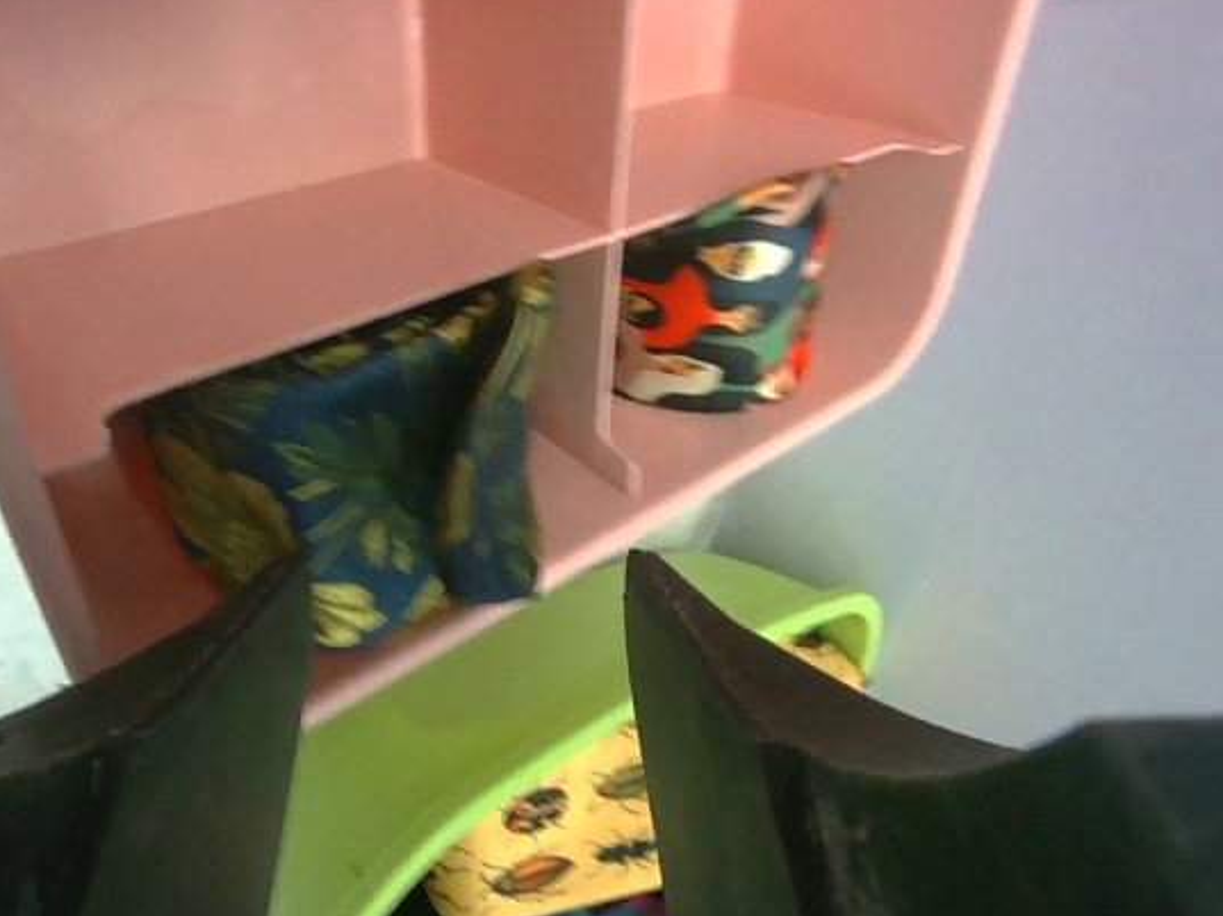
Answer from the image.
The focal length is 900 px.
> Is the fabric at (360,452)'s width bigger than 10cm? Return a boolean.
false
